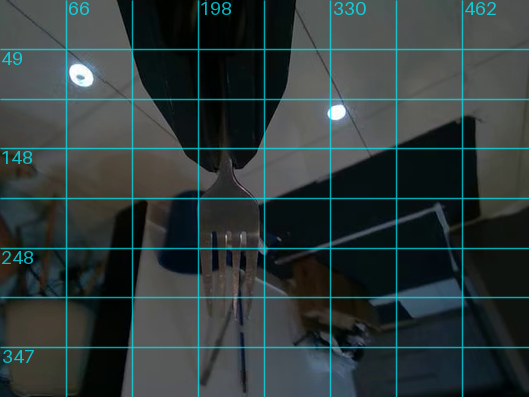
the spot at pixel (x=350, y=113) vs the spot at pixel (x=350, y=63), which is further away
The spot at pixel (x=350, y=113)
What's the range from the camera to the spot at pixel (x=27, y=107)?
Roughly 952mm
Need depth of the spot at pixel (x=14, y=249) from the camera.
Roughly 1037mm
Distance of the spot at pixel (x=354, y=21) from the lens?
Roughly 852mm
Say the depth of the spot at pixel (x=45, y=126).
Roughly 1007mm
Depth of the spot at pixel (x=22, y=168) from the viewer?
Roughly 1110mm
